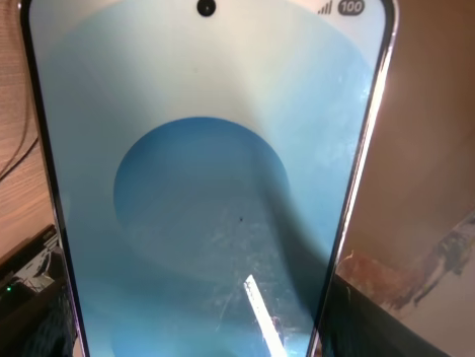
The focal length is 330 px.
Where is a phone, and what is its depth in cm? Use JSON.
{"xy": [208, 89], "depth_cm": 7.2}
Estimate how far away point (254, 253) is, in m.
0.087
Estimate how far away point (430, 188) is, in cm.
78.9
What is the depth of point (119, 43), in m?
0.068
